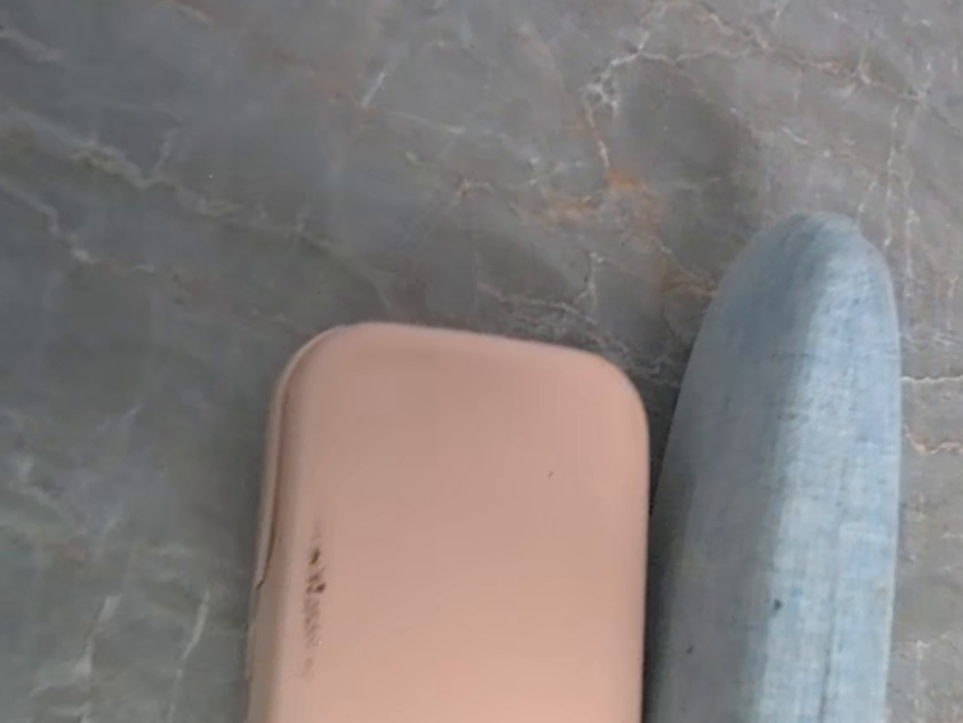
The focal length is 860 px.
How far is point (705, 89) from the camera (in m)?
0.22
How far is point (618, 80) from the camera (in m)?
0.21
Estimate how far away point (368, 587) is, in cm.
14.3
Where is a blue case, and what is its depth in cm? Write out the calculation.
Location: (772, 518)
Endpoints: (649, 663), (885, 677)
Size in the image = √((885 - 649)² + (677 - 663)²) = 236 px
Physical size ≈ 4.3 cm
Distance = focal length · physical size / size in the image = 860 · 4.3 / 236 = 15.7 cm
